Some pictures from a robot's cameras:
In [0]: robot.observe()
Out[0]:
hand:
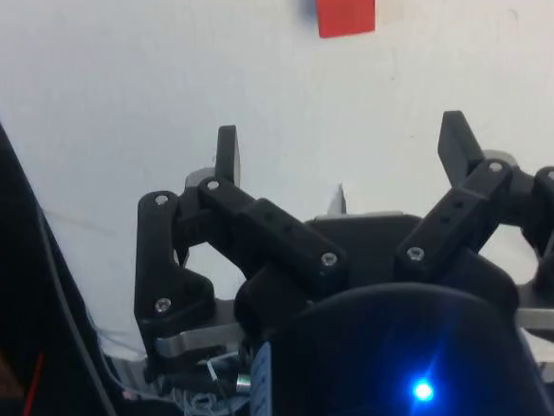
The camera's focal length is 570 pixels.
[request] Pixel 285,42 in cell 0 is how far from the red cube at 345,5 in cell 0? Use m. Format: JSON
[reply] {"value_m": 0.09}
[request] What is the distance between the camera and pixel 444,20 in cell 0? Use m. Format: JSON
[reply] {"value_m": 0.56}
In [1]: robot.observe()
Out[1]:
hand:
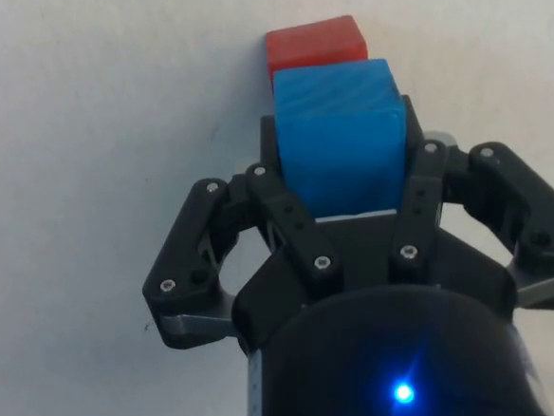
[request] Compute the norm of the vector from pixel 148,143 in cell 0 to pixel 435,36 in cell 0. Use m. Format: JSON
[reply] {"value_m": 0.32}
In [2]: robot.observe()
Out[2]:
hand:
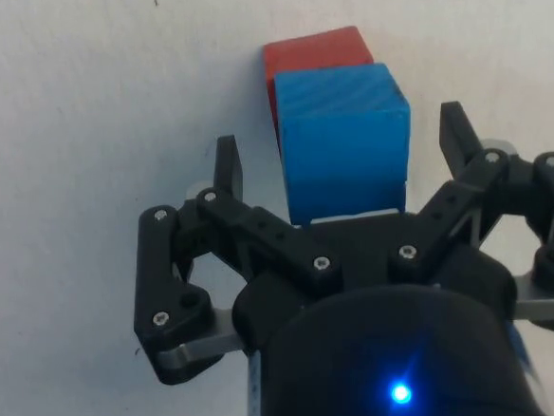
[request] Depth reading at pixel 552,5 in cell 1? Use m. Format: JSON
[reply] {"value_m": 0.32}
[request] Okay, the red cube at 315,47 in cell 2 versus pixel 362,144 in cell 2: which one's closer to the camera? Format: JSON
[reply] {"value": "pixel 362,144 in cell 2"}
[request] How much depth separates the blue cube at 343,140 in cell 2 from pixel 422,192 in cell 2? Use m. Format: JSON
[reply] {"value_m": 0.13}
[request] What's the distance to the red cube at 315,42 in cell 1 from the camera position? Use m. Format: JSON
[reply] {"value_m": 0.29}
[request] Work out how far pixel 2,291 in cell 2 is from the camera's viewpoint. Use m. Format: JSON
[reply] {"value_m": 0.38}
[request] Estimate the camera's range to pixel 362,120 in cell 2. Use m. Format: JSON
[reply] {"value_m": 0.22}
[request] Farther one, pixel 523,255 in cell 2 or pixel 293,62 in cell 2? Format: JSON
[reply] {"value": "pixel 523,255 in cell 2"}
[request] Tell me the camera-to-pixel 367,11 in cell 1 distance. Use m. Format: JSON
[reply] {"value_m": 0.32}
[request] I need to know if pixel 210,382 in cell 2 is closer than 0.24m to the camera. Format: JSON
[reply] {"value": false}
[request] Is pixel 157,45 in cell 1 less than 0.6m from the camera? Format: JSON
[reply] {"value": true}
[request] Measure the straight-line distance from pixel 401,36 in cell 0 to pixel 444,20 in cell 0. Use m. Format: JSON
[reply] {"value_m": 0.04}
